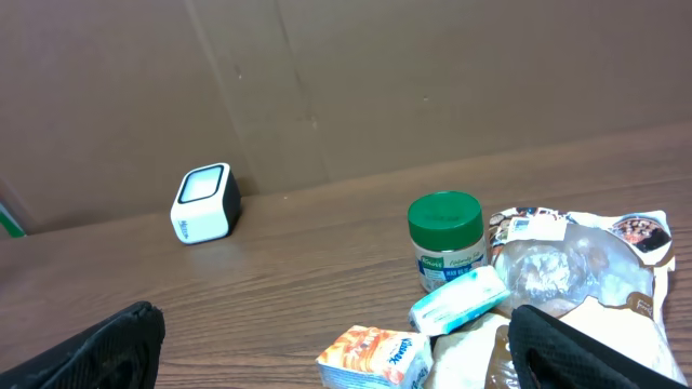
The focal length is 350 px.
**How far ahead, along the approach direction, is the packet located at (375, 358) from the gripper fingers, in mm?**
Around 102 millimeters

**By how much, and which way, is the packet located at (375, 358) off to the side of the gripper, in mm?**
Right by 22 millimeters

